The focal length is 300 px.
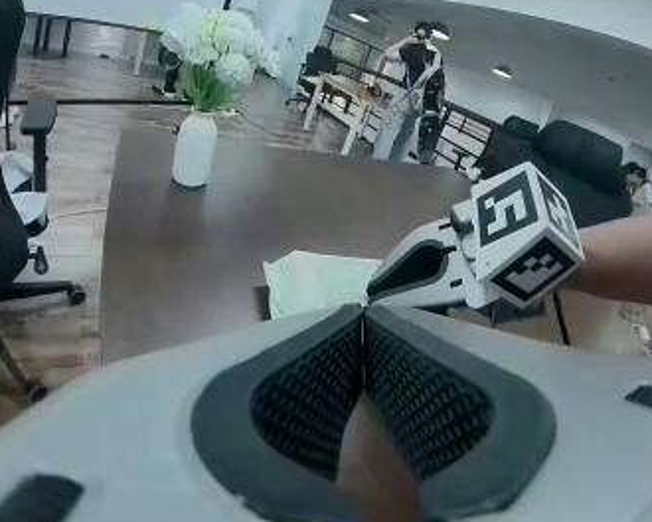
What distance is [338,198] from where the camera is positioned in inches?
24.30

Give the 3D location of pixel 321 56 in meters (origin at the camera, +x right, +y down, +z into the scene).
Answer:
(-0.144, -3.158, 3.920)

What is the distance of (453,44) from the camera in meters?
3.625

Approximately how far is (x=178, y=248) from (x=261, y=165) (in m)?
0.316

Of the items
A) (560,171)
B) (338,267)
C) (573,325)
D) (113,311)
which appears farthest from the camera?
(560,171)

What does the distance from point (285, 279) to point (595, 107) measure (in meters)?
4.450

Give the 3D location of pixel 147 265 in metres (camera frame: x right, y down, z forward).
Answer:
(-0.204, 0.015, 0.331)

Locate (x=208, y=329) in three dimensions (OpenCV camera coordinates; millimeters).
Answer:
(-117, 72, 307)

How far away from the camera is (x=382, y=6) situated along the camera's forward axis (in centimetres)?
395.0

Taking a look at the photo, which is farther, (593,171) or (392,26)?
(392,26)

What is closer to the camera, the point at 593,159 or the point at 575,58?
the point at 593,159

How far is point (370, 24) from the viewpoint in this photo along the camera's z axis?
3983 millimetres

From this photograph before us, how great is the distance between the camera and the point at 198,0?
4.230 ft

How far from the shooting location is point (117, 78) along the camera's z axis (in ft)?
9.272

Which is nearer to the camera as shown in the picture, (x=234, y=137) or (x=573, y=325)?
(x=573, y=325)

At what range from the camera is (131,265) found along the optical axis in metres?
0.322

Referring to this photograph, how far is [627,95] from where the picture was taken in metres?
2.160

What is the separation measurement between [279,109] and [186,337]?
428.8cm

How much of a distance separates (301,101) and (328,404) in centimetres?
511.8

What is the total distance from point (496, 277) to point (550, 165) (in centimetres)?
105.7

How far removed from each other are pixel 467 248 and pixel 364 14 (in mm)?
5472

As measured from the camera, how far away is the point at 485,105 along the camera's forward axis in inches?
143.46

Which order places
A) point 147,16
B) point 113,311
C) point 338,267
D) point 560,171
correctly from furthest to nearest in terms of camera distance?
point 147,16, point 560,171, point 338,267, point 113,311
